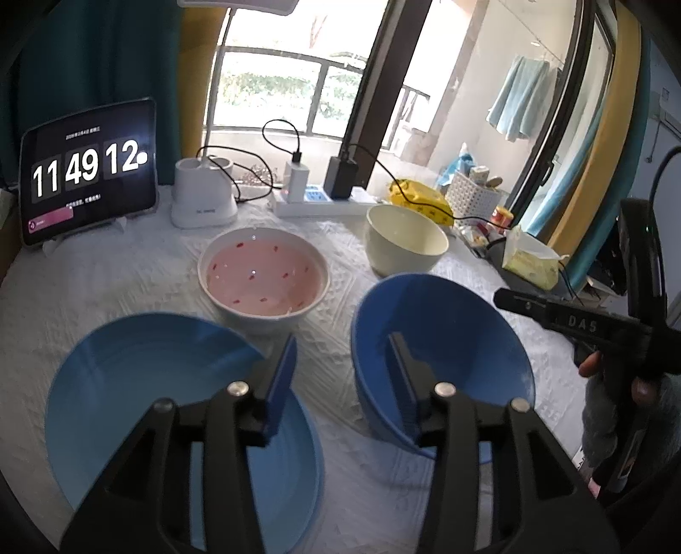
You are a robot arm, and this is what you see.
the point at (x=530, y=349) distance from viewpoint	1 foot.
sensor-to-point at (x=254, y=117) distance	5 feet.
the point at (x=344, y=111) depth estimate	6 feet.
